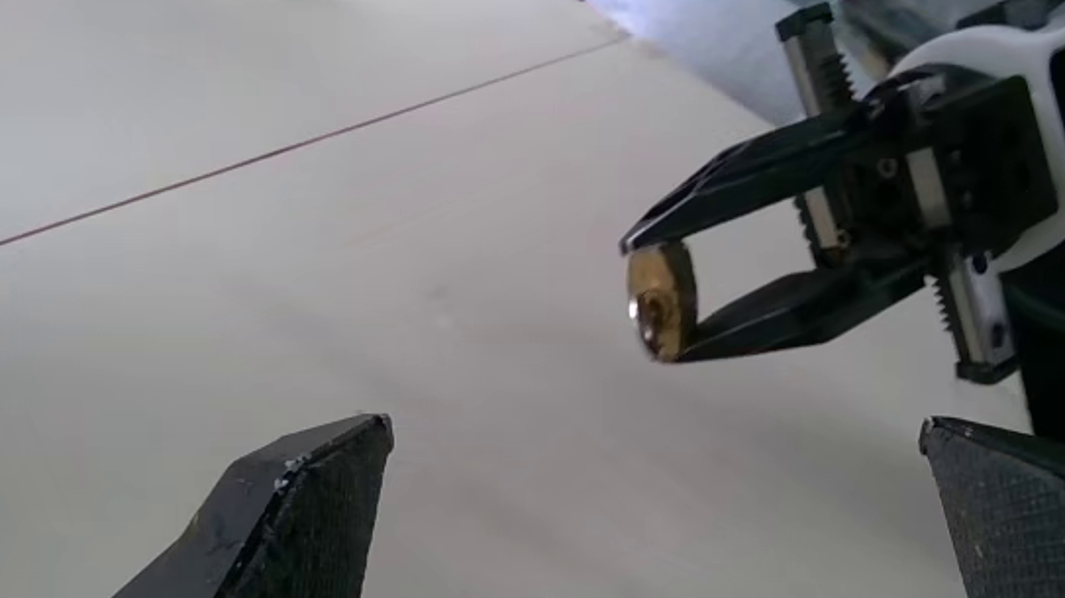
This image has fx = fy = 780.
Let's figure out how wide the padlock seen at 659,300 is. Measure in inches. I'd put it at 0.6 inches.
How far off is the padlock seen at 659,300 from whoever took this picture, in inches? The depth is 6.6 inches.
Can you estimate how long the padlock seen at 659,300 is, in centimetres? Around 2.6 centimetres long.
